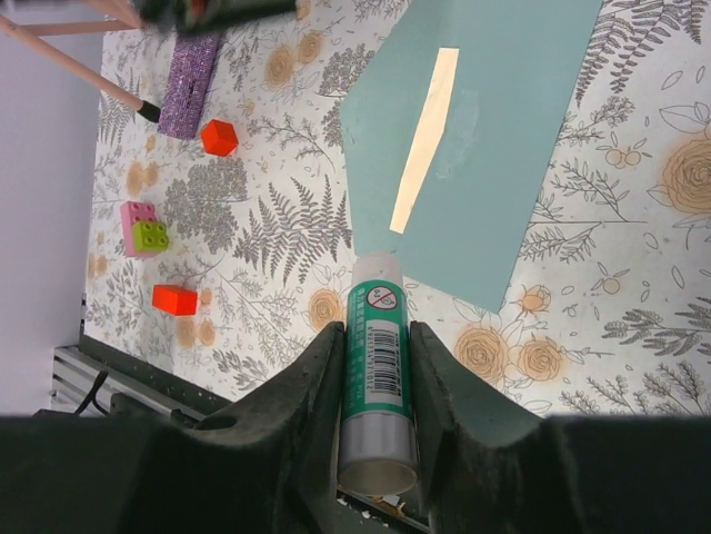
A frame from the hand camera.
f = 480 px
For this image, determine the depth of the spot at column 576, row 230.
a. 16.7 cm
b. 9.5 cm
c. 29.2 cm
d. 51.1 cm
c.
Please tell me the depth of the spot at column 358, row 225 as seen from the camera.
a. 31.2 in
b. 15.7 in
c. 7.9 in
b.
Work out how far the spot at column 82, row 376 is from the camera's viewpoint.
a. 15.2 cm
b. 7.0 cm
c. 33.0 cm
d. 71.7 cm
d.
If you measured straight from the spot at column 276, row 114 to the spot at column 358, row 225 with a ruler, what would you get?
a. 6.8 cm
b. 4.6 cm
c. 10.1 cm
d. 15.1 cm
d.
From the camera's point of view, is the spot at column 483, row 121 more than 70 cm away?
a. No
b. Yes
a.
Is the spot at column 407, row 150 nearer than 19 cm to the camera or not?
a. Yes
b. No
b.
